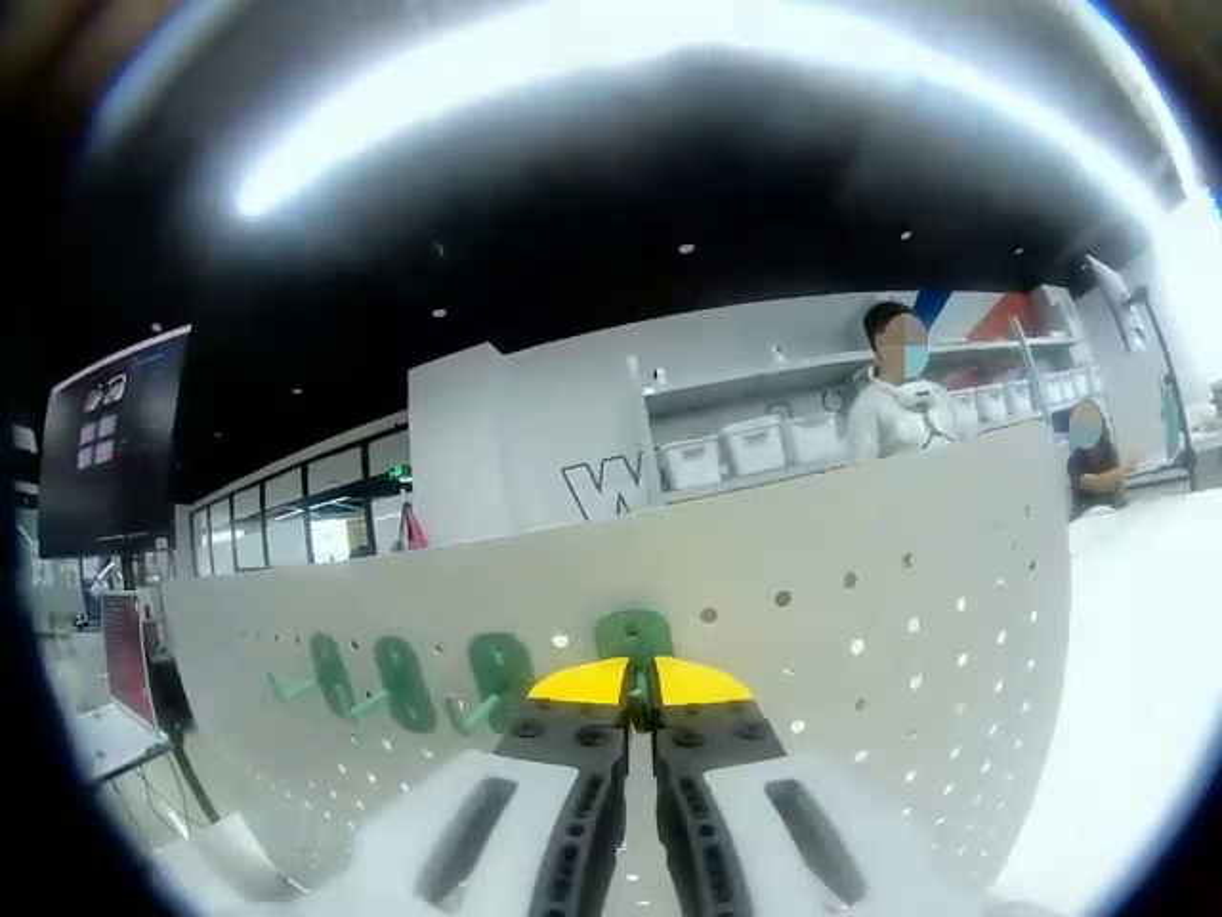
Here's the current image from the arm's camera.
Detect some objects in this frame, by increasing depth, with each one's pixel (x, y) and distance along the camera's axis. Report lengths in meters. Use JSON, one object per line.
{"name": "green hook", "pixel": [463, 725], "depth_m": 0.127}
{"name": "white storage bin", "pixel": [818, 438], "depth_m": 1.988}
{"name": "white storage bin", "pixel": [755, 446], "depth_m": 1.996}
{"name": "white storage bin", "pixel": [695, 463], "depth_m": 2.031}
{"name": "white shelf", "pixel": [808, 375], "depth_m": 2.271}

